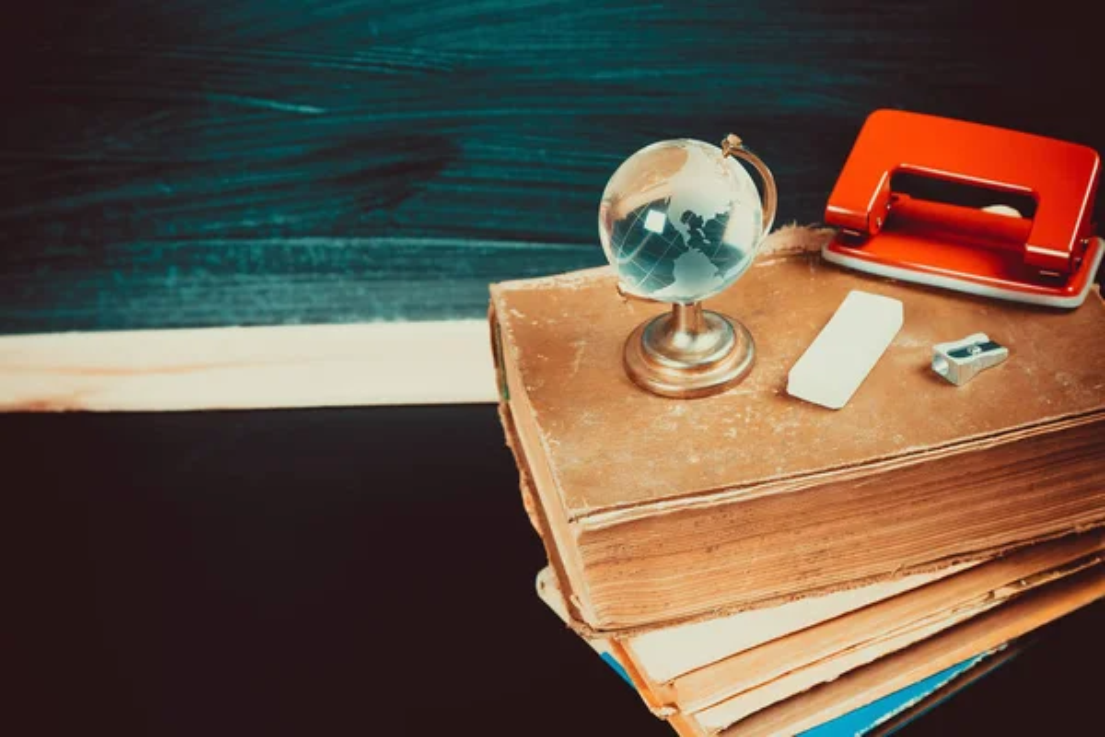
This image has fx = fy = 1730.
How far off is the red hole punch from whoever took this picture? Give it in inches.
23.8 inches
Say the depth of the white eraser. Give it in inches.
21.9 inches
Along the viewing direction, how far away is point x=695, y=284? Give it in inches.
20.8 inches
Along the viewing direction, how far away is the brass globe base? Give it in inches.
21.7 inches
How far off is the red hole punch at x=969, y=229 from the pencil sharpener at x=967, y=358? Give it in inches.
3.2 inches
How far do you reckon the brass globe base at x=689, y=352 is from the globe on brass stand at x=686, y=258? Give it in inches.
1.7 inches
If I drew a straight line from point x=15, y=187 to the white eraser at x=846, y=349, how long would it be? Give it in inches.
13.7 inches
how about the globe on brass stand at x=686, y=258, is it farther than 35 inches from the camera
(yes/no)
no
